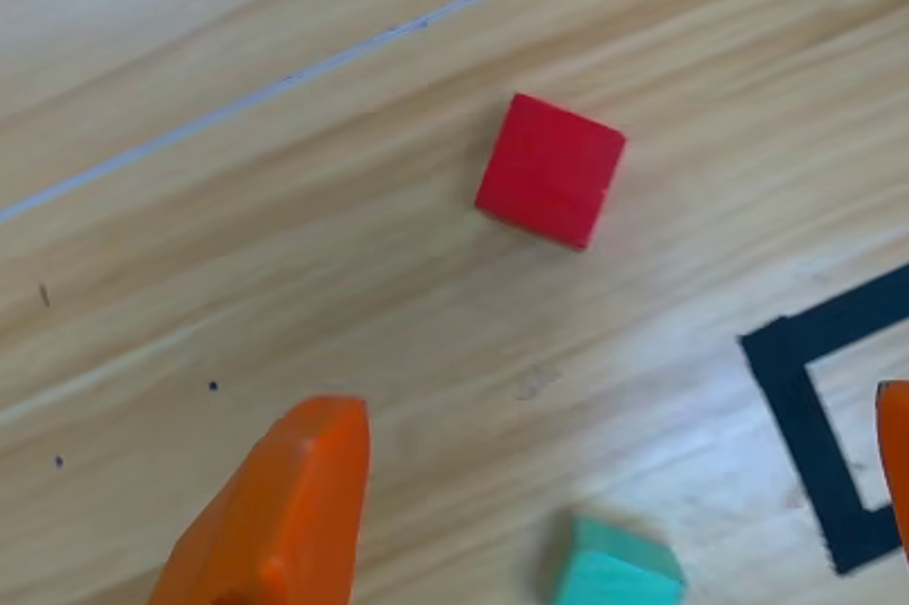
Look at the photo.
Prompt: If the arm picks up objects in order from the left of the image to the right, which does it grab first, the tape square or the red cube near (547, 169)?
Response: the red cube

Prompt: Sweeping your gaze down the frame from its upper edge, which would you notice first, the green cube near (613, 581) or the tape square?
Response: the tape square

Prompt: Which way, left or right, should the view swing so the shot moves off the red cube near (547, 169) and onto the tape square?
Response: right

